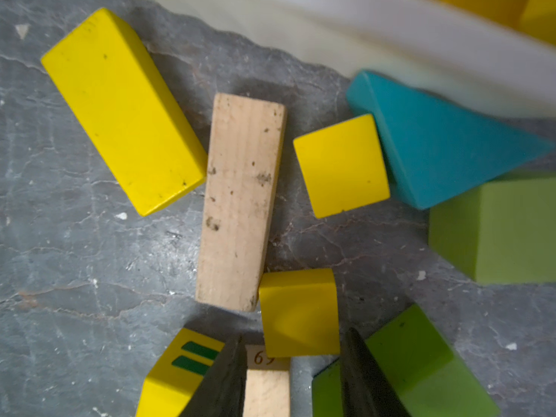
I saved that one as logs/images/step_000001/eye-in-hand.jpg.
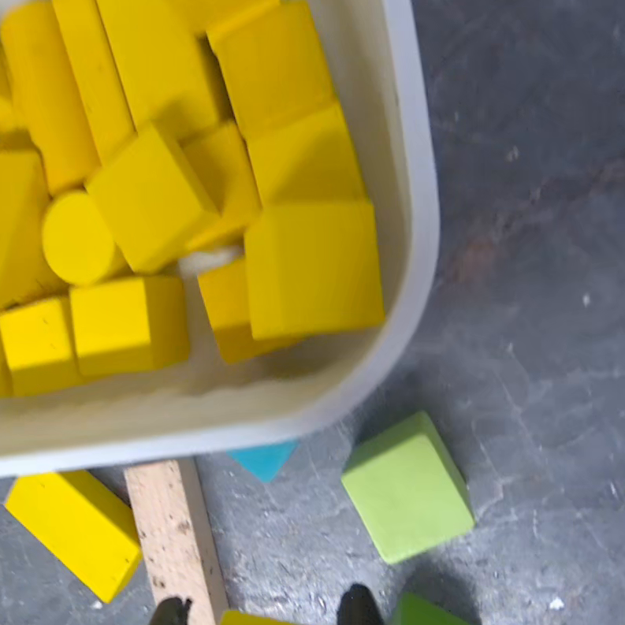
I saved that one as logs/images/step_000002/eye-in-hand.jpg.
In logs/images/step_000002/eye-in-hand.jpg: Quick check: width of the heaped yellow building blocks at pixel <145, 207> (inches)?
About 1.4 in, judging by the image.
